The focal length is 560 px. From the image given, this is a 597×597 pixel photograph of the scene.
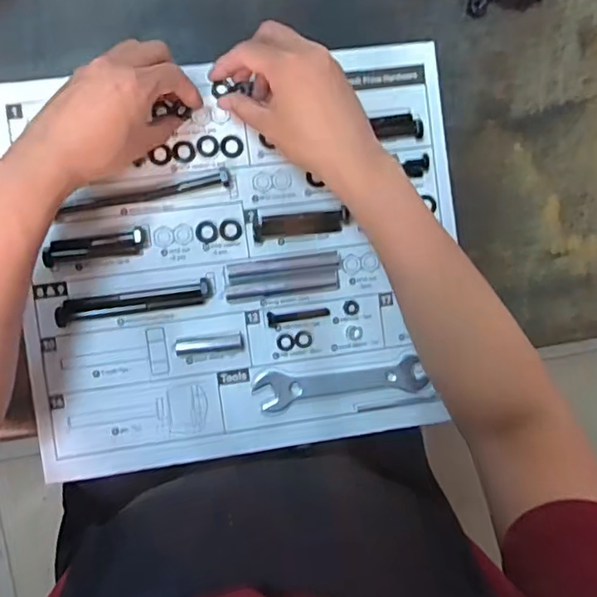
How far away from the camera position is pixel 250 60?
41.0 cm

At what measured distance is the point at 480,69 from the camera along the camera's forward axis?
0.506 m

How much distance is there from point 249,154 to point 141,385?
0.717 feet

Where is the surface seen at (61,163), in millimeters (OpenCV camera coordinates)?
(-155, -88, 369)

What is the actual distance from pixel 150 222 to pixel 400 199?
21.4 cm

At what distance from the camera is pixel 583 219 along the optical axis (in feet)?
1.698

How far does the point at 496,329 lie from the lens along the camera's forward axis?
403 mm

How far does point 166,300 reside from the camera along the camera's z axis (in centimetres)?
48.0

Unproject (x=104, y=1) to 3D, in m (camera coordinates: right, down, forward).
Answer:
(-0.165, -0.253, 0.479)

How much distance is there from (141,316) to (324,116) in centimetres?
22.6

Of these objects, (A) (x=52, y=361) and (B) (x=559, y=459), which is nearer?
(B) (x=559, y=459)

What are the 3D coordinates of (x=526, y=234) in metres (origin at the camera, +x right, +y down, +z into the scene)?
(0.209, -0.059, 0.515)

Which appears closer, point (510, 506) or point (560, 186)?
point (510, 506)

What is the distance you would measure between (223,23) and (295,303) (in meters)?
0.250

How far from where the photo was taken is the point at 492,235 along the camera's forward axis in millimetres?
509

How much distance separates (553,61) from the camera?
1.682 feet

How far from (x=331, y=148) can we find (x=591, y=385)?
1.308 meters

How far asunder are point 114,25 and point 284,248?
23.9 cm

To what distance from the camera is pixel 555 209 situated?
1.690 ft

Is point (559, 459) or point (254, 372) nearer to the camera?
point (559, 459)

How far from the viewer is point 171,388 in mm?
485
